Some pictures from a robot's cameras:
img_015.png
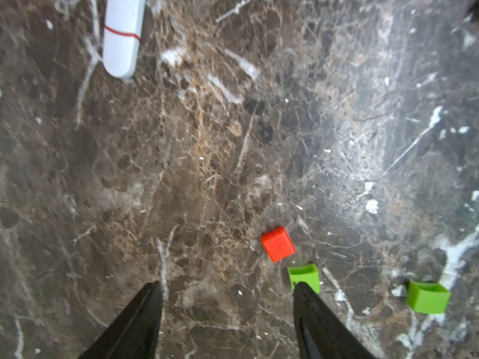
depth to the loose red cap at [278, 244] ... 13 cm
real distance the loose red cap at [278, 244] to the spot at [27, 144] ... 18 cm
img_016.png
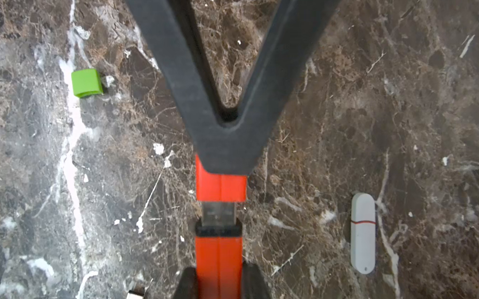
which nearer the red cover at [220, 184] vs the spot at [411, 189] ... the red cover at [220, 184]
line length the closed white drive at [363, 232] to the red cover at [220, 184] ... 17 cm
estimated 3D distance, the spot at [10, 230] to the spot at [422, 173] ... 34 cm
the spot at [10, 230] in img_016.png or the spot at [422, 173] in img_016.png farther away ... the spot at [422, 173] in img_016.png
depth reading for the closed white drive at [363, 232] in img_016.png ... 21 cm
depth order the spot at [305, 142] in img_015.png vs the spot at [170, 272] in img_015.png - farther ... the spot at [170, 272] in img_015.png
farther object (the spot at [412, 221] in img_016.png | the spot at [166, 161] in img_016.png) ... the spot at [412, 221] in img_016.png
